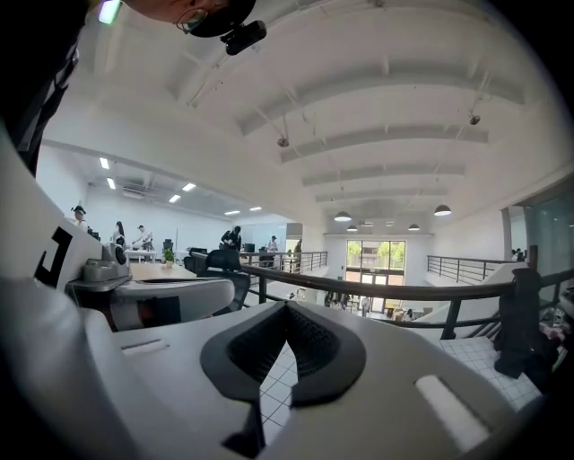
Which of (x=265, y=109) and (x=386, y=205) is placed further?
(x=386, y=205)

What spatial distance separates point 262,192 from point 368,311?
6733 millimetres

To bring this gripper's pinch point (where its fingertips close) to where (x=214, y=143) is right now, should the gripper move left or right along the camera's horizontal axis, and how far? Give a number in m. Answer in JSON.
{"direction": "left", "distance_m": 1.380}

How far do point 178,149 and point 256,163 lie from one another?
179.5 cm

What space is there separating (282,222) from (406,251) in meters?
5.755

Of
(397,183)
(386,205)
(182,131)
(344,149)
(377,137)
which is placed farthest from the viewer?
(386,205)

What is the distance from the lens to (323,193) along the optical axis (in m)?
5.546

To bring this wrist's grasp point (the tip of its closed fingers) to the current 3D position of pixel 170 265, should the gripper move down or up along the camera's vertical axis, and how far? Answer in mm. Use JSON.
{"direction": "down", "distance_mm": 468}

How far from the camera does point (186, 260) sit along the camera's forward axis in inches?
76.10

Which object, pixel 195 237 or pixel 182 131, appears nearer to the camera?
pixel 182 131

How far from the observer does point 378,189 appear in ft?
14.524

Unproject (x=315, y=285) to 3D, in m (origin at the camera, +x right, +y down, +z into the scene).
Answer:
(0.181, 0.354, 0.861)

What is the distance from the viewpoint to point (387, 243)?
5.397m

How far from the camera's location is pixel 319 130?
2574 mm

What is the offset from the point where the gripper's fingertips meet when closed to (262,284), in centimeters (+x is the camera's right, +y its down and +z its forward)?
(-21.8, 40.3, 102.3)

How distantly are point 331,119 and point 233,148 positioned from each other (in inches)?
83.45

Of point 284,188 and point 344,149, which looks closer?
point 344,149

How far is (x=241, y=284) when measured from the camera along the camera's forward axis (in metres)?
1.074

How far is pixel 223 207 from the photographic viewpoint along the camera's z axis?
18.491 feet

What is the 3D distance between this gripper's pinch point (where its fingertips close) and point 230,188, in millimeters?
2802

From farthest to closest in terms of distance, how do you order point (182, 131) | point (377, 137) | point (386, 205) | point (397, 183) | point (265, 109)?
point (386, 205) → point (397, 183) → point (377, 137) → point (265, 109) → point (182, 131)

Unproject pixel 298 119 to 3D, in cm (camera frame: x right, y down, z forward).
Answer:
(20.5, -228.3, 228.8)

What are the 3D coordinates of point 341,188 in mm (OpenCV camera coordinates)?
(1937, -1604, 4619)

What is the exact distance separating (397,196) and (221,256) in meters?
5.731

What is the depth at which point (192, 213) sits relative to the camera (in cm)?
553.5

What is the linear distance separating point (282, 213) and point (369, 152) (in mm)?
3042

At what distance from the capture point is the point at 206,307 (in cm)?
9.0
